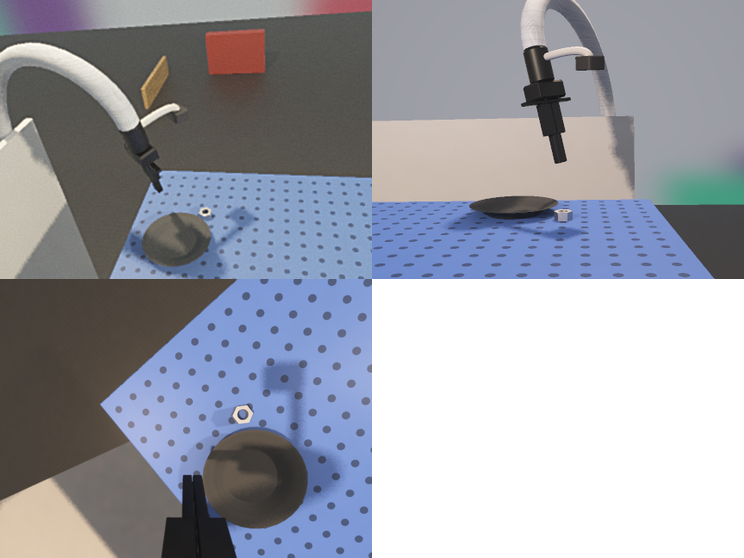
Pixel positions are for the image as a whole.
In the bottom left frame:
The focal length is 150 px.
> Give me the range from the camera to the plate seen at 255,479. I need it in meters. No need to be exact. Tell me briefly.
The plate seen at 255,479 appears at a camera distance of 0.23 m.
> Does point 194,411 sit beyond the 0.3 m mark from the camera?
no
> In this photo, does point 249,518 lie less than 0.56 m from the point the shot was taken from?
yes
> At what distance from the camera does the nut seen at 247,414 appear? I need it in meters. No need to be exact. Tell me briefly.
The distance from the camera to the nut seen at 247,414 is 0.22 m.
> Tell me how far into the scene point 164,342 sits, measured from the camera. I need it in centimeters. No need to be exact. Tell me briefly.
The estimated depth of point 164,342 from the camera is 110 cm.
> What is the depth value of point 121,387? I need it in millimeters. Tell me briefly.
The depth of point 121,387 is 242 mm.
